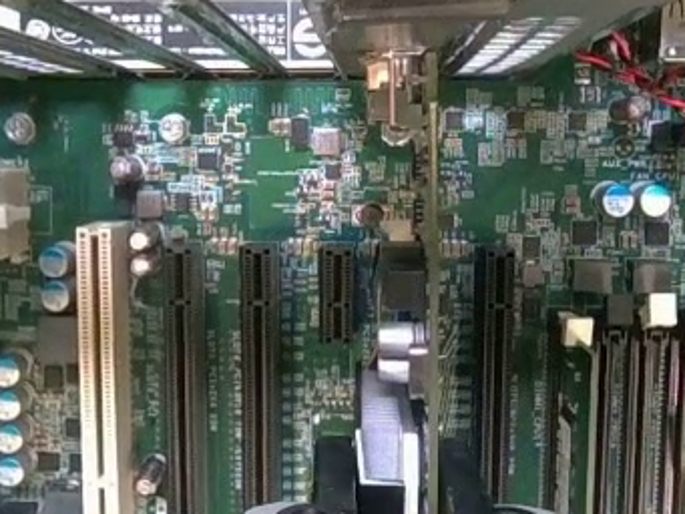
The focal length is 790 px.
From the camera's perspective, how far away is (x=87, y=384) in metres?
0.21

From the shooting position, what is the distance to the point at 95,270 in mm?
202

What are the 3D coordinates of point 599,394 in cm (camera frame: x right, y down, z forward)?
(6.8, 3.6, 21.1)

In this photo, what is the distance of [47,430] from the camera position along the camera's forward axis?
220 mm

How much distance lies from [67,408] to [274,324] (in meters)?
0.06

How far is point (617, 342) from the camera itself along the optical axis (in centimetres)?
20.0

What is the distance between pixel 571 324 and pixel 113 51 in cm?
12.2

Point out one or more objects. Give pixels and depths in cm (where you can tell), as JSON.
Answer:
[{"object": "gpu", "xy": [398, 336]}, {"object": "motherboard", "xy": [557, 133], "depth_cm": 20.6}]

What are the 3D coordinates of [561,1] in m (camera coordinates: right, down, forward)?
(0.028, -0.032, 0.099)

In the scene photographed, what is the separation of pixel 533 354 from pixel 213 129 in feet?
0.34

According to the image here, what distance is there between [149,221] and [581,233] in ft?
0.38

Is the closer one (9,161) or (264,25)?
(264,25)

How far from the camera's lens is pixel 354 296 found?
0.689ft

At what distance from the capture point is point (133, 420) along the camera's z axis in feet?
0.72

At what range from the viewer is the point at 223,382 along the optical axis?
21.7 cm

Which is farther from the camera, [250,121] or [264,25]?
[250,121]

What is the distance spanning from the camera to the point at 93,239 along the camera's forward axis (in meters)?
0.20
